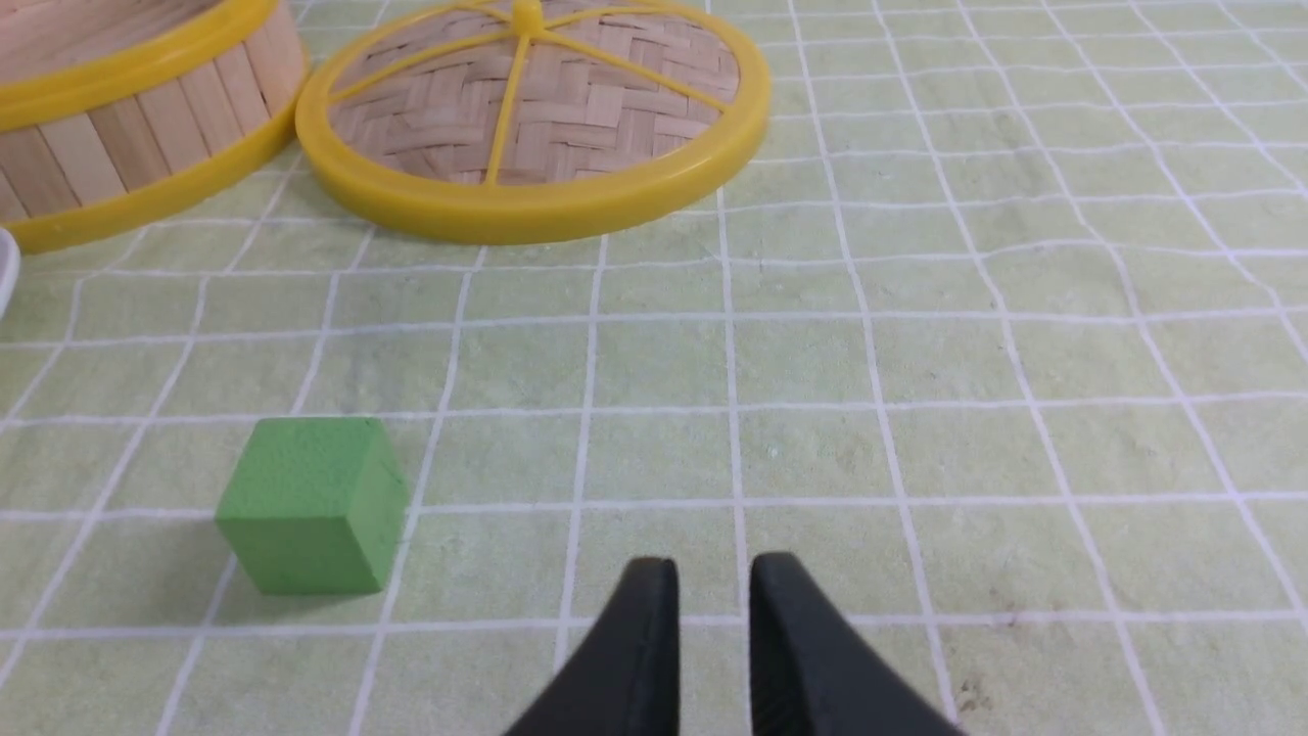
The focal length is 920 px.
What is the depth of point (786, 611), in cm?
9.7
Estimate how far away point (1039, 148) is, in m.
0.43
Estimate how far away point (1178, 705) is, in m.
0.23
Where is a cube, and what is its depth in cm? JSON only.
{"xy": [308, 500], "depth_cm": 23.9}
